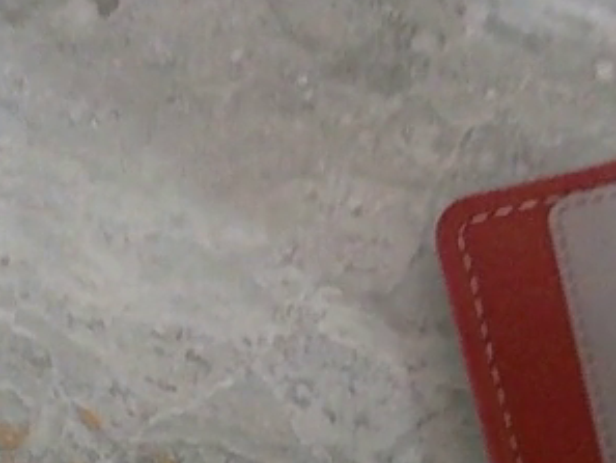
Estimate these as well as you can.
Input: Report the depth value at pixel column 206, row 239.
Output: 12.1 cm
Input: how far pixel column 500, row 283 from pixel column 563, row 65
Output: 3.1 cm
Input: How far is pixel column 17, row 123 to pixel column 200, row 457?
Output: 6.0 cm
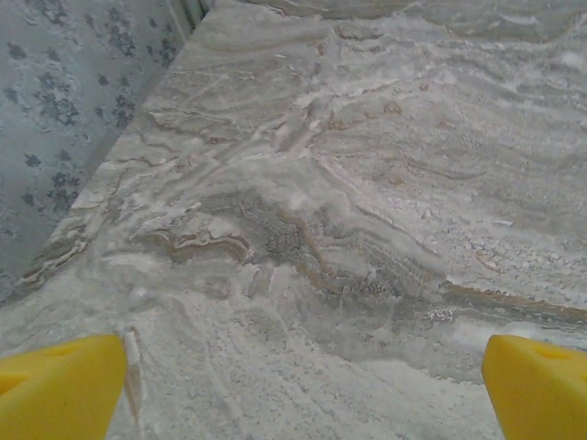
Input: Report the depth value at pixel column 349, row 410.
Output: 16.5 cm
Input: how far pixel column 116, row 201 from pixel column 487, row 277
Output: 25.9 cm
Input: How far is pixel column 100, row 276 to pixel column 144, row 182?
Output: 8.2 cm
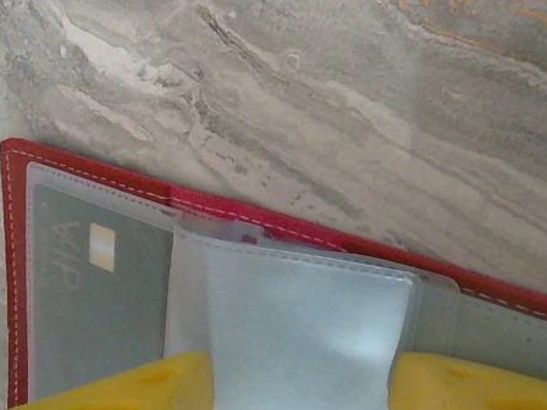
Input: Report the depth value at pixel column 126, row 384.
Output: 7.9 cm
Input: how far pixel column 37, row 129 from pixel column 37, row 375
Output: 7.6 cm
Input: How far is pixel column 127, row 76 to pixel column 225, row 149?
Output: 3.2 cm
